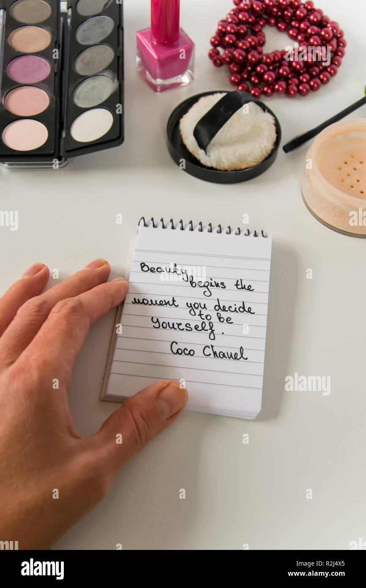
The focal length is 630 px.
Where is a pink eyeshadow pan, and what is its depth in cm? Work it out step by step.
Location: (26, 101)
Endpoints: (4, 102), (49, 100)
Apparent size = sqrt((49 - 4)**2 + (102 - 100)**2) = 45 px
Actual size ~ 2.7 cm
Distance from the camera = focal length * actual size / apparent size = 630 * 2.7 / 45 = 37.8 cm
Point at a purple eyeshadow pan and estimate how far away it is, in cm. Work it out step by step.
Location: (28, 69)
Endpoints: (6, 70), (50, 68)
Apparent size = sqrt((50 - 6)**2 + (70 - 68)**2) = 44 px
Actual size ~ 2.7 cm
Distance from the camera = focal length * actual size / apparent size = 630 * 2.7 / 44 = 38.7 cm
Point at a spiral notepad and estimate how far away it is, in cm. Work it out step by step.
Location: (194, 317)
Endpoints: (187, 407), (209, 223)
Apparent size = sqrt((209 - 187)**2 + (407 - 223)**2) = 185 px
Actual size ~ 9.9 cm
Distance from the camera = focal length * actual size / apparent size = 630 * 9.9 / 185 = 33.7 cm
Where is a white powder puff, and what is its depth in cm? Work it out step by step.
Location: (232, 136)
Endpoints: (180, 130), (274, 141)
Apparent size = sqrt((274 - 180)**2 + (141 - 130)**2) = 95 px
Actual size ~ 5.7 cm
Distance from the camera = focal length * actual size / apparent size = 630 * 5.7 / 95 = 37.8 cm
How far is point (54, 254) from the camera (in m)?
0.363
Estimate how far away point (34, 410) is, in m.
0.292
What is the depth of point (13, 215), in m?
0.374
